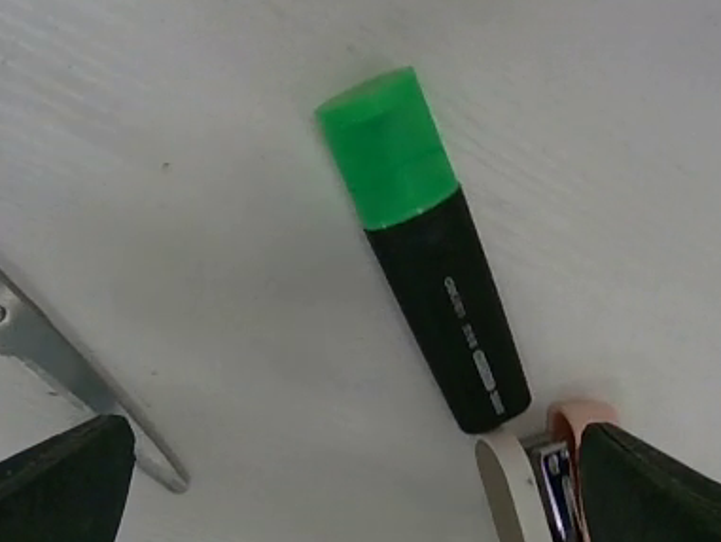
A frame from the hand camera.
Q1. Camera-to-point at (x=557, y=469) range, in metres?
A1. 0.213

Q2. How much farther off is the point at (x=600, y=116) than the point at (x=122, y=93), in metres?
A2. 0.027

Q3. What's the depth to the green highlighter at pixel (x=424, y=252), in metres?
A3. 0.190

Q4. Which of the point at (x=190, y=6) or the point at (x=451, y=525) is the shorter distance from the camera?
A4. point at (x=190, y=6)

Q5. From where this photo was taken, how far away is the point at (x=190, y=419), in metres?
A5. 0.206

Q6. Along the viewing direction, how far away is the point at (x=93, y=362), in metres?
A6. 0.196

